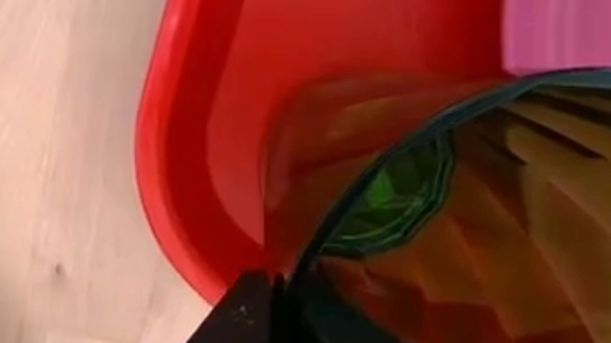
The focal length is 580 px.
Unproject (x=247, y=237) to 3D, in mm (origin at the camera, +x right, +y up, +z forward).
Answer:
(-20, -23, 195)

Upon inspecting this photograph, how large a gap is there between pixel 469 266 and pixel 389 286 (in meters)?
0.019

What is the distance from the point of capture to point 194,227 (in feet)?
0.588

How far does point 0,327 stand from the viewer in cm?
19.2

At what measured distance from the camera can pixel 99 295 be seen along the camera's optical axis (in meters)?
0.194

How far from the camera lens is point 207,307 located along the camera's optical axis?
20.0 centimetres

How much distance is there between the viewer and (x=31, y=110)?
17.4 centimetres

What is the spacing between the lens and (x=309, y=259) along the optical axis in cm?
9.3

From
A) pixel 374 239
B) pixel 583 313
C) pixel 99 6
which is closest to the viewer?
pixel 583 313

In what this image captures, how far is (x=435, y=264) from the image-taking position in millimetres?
134

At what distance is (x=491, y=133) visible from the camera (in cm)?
14.3

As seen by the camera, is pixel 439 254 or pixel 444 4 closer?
pixel 439 254

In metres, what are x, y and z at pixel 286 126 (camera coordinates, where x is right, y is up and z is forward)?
(-0.006, 0.013, 0.173)

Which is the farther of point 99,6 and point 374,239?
point 99,6

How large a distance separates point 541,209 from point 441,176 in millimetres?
25

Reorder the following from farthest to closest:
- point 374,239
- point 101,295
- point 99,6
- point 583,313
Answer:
point 101,295, point 99,6, point 374,239, point 583,313

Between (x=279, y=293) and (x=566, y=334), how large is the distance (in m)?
0.062

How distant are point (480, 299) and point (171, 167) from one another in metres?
0.094

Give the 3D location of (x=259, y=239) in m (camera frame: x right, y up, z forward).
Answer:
(-0.016, -0.023, 0.197)

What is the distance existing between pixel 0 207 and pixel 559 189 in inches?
6.37

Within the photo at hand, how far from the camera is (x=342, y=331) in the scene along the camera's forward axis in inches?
3.06

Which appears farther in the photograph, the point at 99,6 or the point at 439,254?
the point at 99,6
